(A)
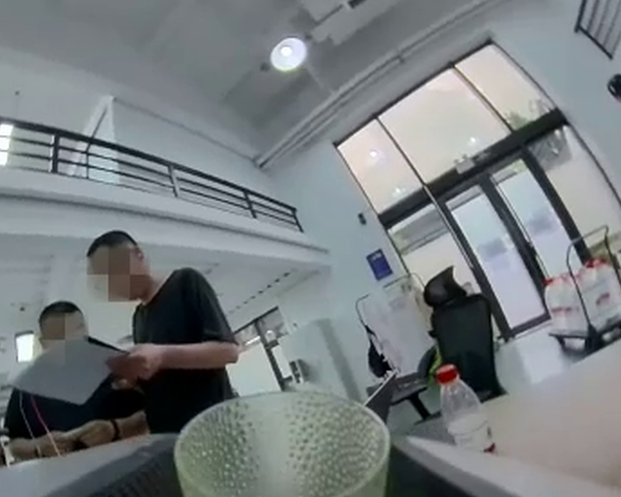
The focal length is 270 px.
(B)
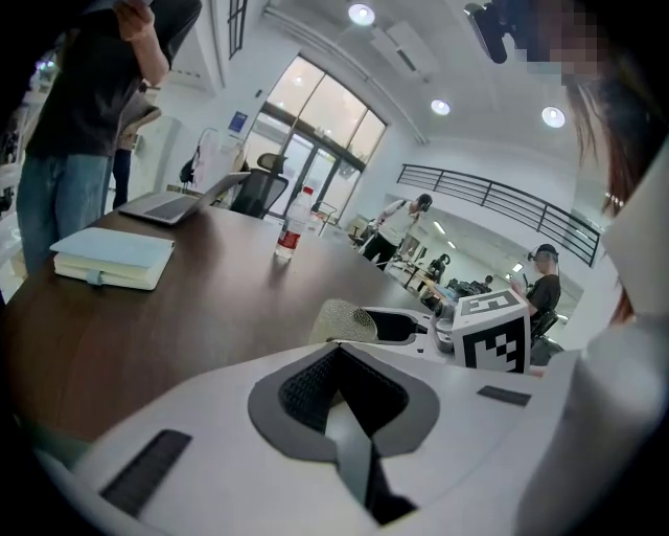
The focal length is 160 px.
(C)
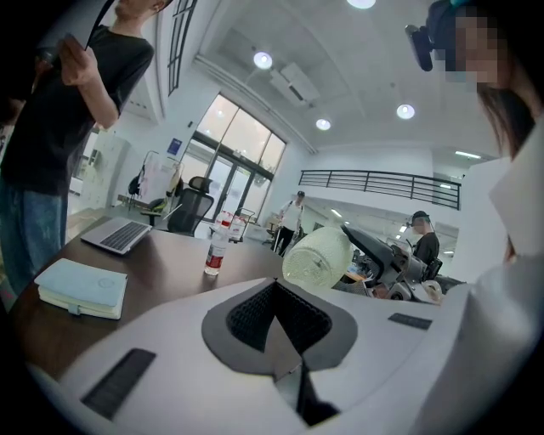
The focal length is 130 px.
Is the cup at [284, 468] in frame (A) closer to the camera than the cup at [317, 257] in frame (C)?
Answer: Yes.
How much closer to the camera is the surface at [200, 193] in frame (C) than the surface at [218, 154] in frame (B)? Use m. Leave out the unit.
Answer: 1.0
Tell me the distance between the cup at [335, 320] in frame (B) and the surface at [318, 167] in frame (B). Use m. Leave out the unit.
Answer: 4.8
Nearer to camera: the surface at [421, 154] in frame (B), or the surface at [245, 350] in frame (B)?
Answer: surface at [245, 350] in frame (B)
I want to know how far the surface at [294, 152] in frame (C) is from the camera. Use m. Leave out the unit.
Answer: 5.4
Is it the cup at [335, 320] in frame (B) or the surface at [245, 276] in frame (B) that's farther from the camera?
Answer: surface at [245, 276] in frame (B)
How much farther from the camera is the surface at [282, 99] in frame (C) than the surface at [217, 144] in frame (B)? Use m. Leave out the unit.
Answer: 1.6
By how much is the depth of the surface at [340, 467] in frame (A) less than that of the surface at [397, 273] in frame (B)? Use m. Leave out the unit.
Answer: 4.3
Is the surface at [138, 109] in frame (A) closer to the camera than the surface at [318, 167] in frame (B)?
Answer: Yes.
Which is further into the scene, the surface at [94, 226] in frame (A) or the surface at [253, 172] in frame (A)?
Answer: surface at [253, 172] in frame (A)
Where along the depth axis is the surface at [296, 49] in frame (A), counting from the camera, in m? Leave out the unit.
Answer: 3.6
